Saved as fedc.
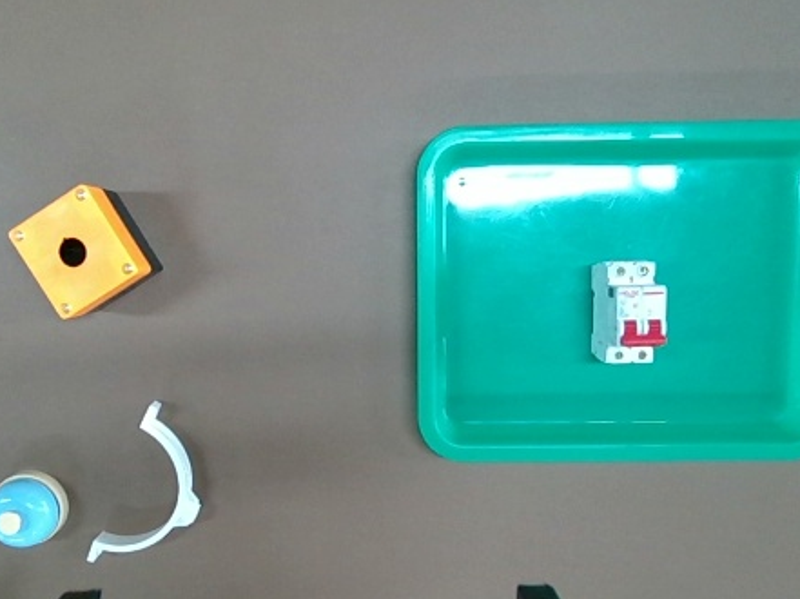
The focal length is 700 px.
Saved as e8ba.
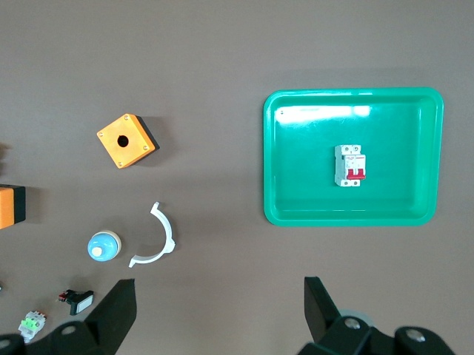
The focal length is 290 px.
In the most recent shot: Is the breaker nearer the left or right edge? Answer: right
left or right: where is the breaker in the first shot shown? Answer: right
